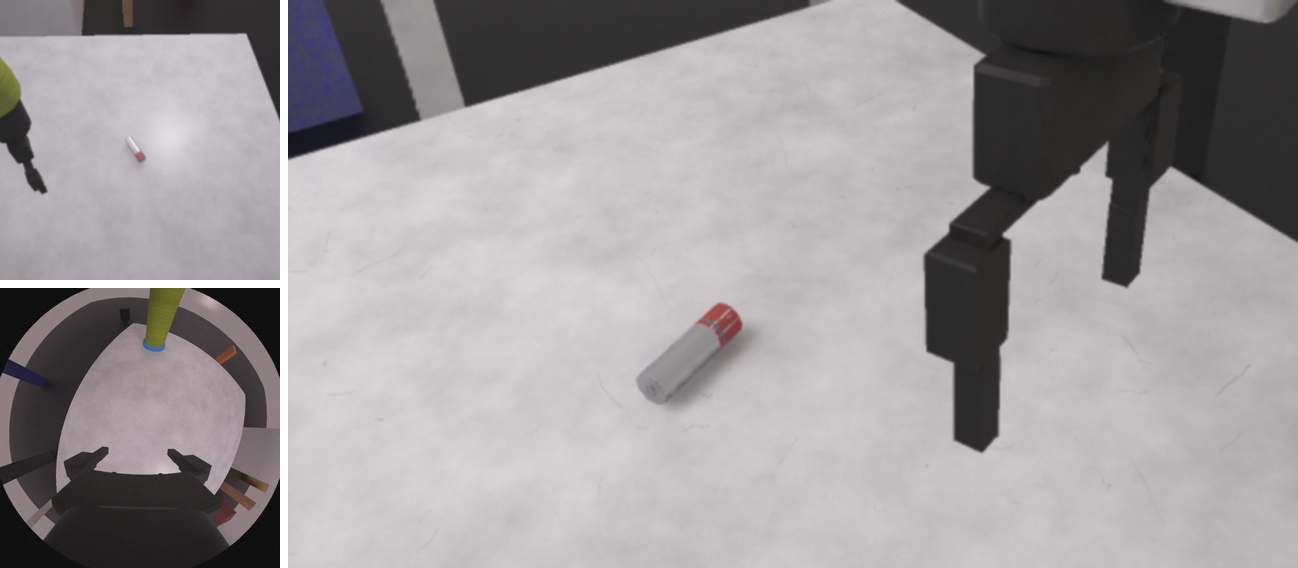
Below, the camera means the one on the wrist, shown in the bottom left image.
From this vantage point, how far off is the spot at 118,429? Use a full sentence. -> The spot at 118,429 lies at roughly 0.271 m from the camera.
Range to the spot at 62,384? Use a full sentence. -> The distance between the camera and the spot at 62,384 comes out to 0.857 m.
Tell me the distance from the viewpoint to the spot at 76,372. Use a full sentence. -> From where the picture was taken, the spot at 76,372 is about 0.859 m away.
Tell me the distance between the camera and the spot at 133,329. Use a full sentence. -> Relative to the camera, the spot at 133,329 sits at a depth of 0.259 m.
The spot at 141,427 — depth? Use a full sentence. -> Judging by eye, the spot at 141,427 is 0.273 m from the camera.
